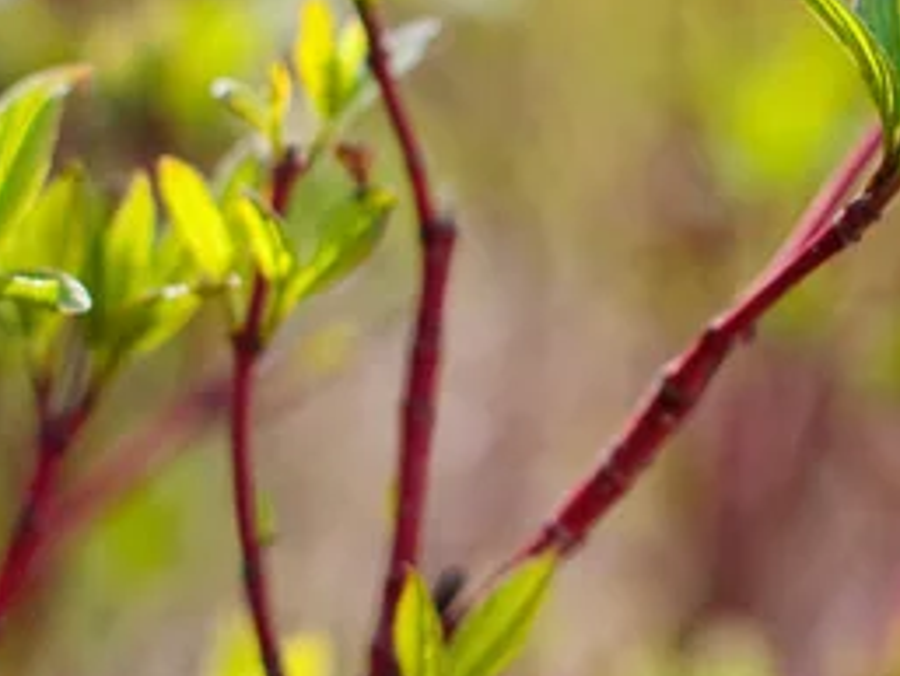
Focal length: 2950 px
the twig @ (421,345) observed depth: 30cm
